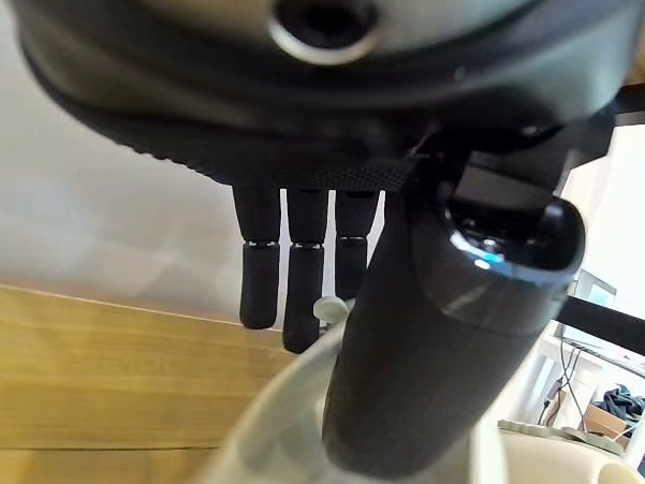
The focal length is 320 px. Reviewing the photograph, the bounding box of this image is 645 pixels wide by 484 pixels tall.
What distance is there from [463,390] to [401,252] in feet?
0.109

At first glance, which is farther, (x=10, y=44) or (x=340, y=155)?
(x=10, y=44)

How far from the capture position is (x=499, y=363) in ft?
0.205

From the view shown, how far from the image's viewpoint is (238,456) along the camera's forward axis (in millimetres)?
114

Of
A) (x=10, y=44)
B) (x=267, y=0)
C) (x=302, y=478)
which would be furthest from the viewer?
(x=10, y=44)

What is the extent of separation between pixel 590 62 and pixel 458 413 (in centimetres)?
7.2

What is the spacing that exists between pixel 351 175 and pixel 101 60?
0.045 meters

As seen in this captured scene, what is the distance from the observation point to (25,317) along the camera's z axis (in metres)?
0.184

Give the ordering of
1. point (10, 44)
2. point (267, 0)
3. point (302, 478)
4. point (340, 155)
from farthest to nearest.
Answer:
point (10, 44), point (302, 478), point (340, 155), point (267, 0)

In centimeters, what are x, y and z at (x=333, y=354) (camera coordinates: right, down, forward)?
(0.4, 3.8, 10.8)

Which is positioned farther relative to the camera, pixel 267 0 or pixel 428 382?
pixel 428 382

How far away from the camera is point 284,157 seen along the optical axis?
0.214 feet

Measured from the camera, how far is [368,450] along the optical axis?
0.086m

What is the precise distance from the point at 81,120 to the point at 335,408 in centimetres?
8.7

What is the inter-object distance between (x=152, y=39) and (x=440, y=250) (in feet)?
0.177

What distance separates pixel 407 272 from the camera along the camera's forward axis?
0.198 ft

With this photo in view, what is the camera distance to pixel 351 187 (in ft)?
0.247

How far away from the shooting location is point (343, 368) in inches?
3.26

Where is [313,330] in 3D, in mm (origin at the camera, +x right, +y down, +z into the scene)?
(-4, 41, 150)

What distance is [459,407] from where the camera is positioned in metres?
0.071

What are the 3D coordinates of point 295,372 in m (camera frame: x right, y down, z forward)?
(-0.009, 0.047, 0.116)

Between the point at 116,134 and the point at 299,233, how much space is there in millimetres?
90
